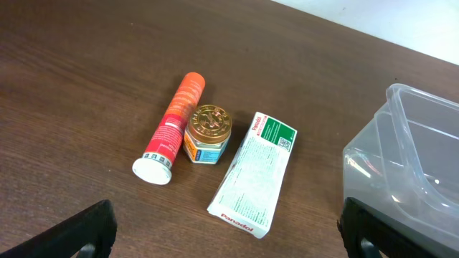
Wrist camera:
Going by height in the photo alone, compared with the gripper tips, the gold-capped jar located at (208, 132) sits higher.
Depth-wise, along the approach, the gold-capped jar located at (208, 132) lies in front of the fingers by 0.111 metres.
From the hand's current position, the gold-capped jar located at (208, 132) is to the left.
